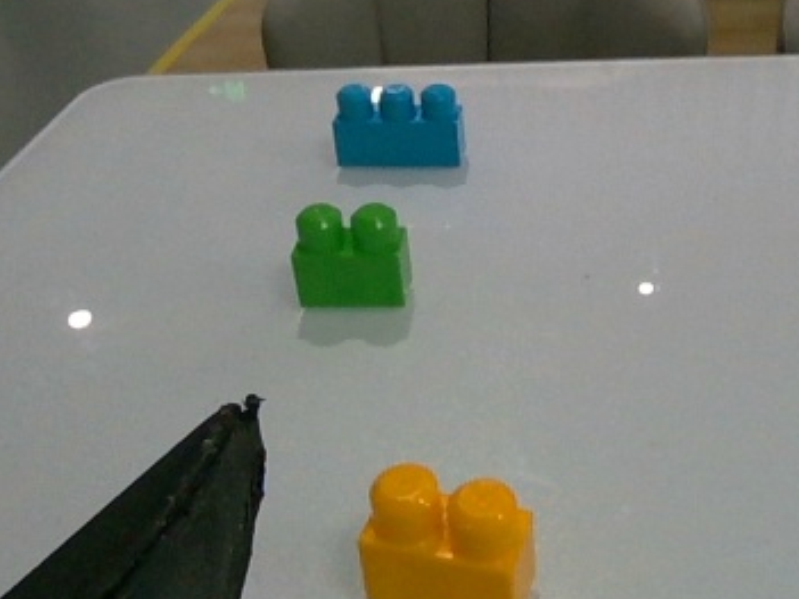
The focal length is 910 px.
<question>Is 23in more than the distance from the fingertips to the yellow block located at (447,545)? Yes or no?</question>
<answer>yes</answer>
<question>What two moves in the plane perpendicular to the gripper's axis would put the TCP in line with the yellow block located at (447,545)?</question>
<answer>left 1.5in, then down 8.8in</answer>
